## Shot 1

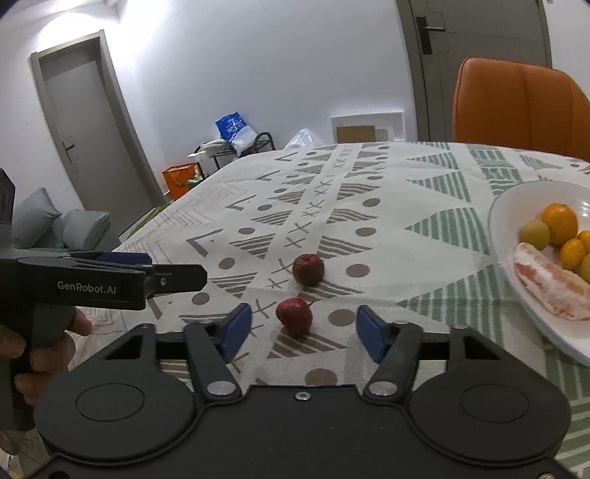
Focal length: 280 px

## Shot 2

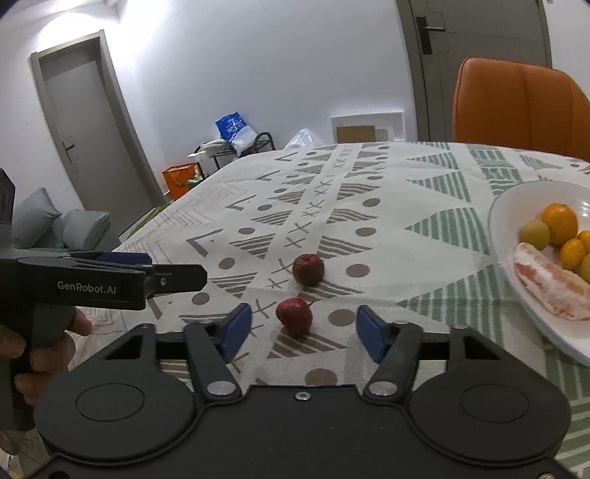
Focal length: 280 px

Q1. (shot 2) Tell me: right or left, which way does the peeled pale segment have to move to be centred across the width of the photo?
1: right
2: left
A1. 2: left

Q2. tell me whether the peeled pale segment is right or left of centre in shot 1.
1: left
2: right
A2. 2: right

